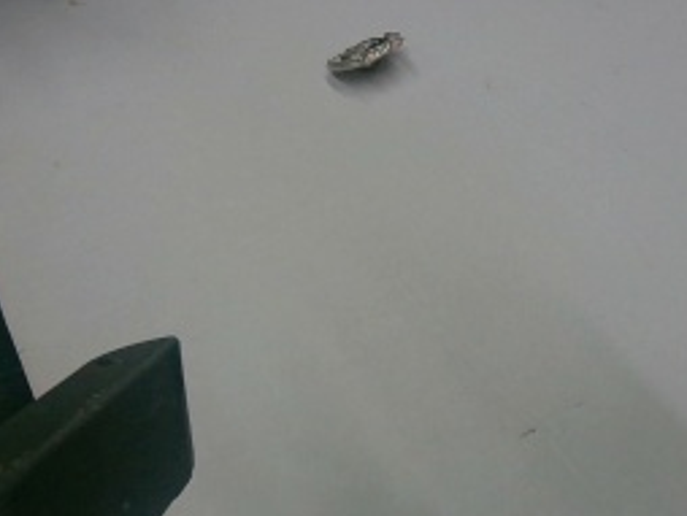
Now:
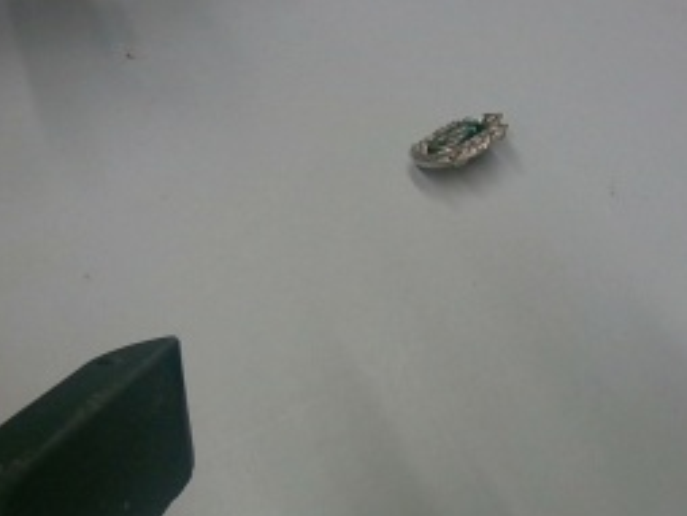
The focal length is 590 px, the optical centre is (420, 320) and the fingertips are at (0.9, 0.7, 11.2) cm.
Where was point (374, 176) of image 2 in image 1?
[298, 83]
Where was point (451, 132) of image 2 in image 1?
[359, 46]
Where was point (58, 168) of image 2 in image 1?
[21, 91]
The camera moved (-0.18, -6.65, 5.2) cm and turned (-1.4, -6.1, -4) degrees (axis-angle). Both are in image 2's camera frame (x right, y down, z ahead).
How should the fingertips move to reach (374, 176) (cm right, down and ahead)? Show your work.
Same point in image 1: (298, 83)
Lens distortion: small
Without the rotation = (298, 83) rotated by (1.4, 6.1, 4) degrees = (379, 64)
Parallax in y = 64 − 176 = -112 px
Pixels from centre = 64 − 320 = -256 px
Depth = (focal length × move down − pixels from centre × move ahead) ÷ parallax = (590 × (-6.65) − (-256) × 5.2) ÷ (-112) = (-3923.5 − (-1331.2)) ÷ (-112) = -2592.3 ÷ (-112) = 23.1 cm
Right of the camera = (x − centre x) × depth ÷ focal length = (374 − 420) × 23.1 ÷ 590 = -1.8 cm
Down from the camera = (y − centre y) × depth ÷ focal length = (176 − 320) × 23.1 ÷ 590 = -5.6 cm
From the fingertips = (right, down, depth) − fingertips = (-1.8, -5.6, 23.1) − (0.9, 0.7, 11.2) = (-2.7, -6.3, 11.9) cm
Between the fingers? no
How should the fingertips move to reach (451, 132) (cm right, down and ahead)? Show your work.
Same point in image 1: (359, 46)
Lens distortion: small
Without the rotation = (359, 46) rotated by (1.4, 6.1, 4) degrees = (442, 28)
Parallax in y = 28 − 132 = -104 px
Pixels from centre = 28 − 320 = -292 px
Depth = (focal length × move down − pixels from centre × move ahead) ÷ parallax = (590 × (-6.65) − (-292) × 5.2) ÷ (-104) = (-3923.5 − (-1518.4)) ÷ (-104) = -2405.1 ÷ (-104) = 23.1 cm
Right of the camera = (x − centre x) × depth ÷ focal length = (451 − 420) × 23.1 ÷ 590 = 1.2 cm
Down from the camera = (y − centre y) × depth ÷ focal length = (132 − 320) × 23.1 ÷ 590 = -7.4 cm
From the fingertips = (right, down, depth) − fingertips = (1.2, -7.4, 23.1) − (0.9, 0.7, 11.2) = (0.3, -8.1, 11.9) cm
Between the fingers? no
